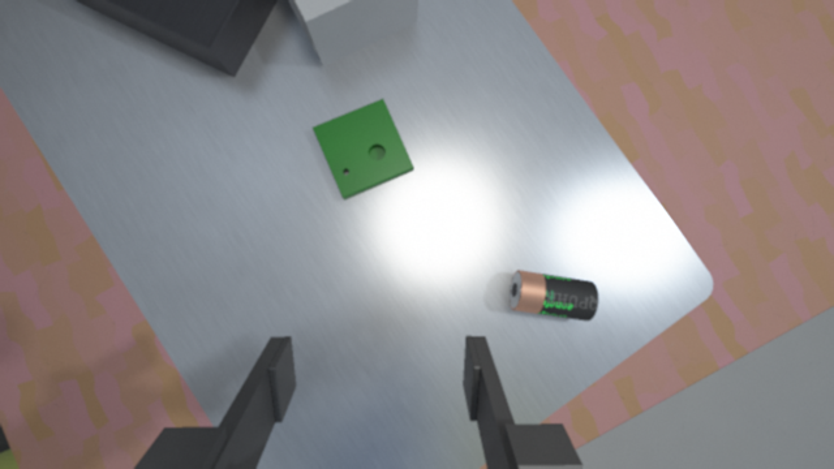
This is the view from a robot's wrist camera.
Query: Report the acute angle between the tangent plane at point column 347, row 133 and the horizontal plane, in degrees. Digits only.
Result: 0
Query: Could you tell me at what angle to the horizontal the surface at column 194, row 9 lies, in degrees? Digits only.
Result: 0
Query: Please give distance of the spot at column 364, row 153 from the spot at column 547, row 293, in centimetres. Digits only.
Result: 18.6
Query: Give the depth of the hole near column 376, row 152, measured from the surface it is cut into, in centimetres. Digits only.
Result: 1.0
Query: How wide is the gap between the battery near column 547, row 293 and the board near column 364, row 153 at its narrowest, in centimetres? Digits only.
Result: 12.0
